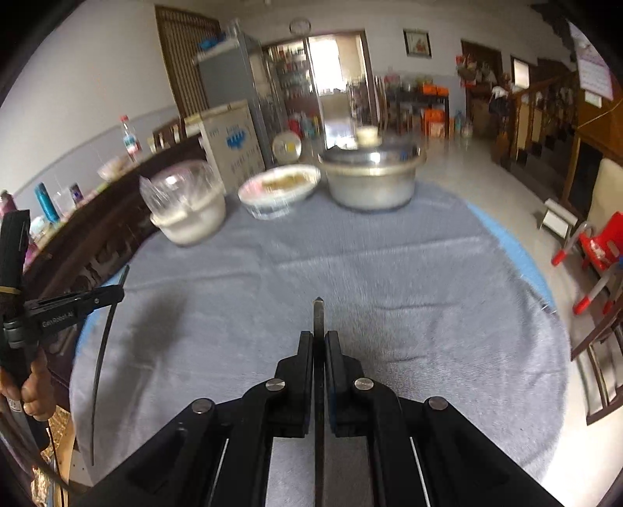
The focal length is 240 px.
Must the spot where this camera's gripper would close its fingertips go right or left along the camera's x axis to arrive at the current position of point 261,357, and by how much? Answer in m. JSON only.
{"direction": "left", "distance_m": 0.062}

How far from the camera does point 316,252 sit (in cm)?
37.0

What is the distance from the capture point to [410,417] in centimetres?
6.7

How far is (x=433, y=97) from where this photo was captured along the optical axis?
2.663 meters

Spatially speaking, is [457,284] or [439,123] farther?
[439,123]

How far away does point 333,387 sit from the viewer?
0.082 metres

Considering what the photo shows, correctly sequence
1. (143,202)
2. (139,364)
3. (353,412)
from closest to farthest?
(353,412) < (139,364) < (143,202)

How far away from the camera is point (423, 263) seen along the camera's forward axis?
31.7cm

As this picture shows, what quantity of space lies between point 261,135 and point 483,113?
3.895 m

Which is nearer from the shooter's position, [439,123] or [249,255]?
[249,255]

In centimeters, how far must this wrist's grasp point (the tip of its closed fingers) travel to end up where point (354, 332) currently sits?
13.9

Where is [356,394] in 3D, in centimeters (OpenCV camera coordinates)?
(1.4, 4.2, 7.6)

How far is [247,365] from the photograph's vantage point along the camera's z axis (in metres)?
0.249

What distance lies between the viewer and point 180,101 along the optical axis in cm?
172.8

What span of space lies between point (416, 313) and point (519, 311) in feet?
0.494

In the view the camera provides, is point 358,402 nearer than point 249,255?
Yes

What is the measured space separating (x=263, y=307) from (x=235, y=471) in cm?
26.9

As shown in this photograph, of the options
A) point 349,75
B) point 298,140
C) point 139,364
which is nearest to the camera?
point 139,364

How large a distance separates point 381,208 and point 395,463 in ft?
1.375

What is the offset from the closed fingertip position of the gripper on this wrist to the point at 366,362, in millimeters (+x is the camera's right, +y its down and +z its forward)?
(51, 53, 101)

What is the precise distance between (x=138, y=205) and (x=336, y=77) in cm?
465.2

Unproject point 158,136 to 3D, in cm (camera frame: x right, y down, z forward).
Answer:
(-101.2, -89.0, 109.6)

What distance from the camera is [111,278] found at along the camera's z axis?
1.414ft

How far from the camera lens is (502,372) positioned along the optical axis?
18.2 cm

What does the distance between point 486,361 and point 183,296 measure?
0.432 m

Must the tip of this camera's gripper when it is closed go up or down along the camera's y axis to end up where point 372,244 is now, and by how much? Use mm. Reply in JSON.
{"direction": "up", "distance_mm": 83}

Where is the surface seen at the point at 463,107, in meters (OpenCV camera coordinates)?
(2.797, -3.185, 3.049)
